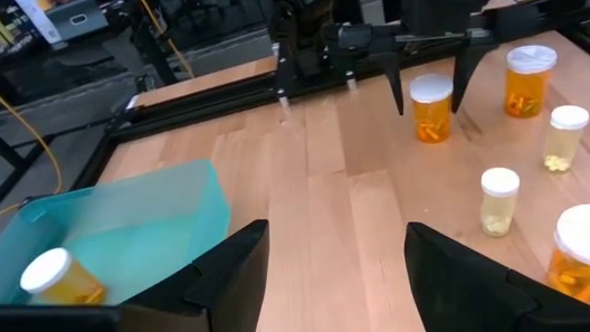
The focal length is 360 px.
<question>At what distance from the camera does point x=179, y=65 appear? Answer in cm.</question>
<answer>approximately 283.4 centimetres</answer>
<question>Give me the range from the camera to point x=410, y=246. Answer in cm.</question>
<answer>approximately 9.8 centimetres</answer>
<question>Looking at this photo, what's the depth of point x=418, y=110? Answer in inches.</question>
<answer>approximately 15.4 inches</answer>
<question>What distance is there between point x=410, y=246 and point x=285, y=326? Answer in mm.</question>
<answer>approximately 241 millimetres</answer>
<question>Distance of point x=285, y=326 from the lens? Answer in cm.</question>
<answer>approximately 30.6 centimetres</answer>
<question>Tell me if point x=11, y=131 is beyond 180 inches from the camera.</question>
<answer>nope</answer>
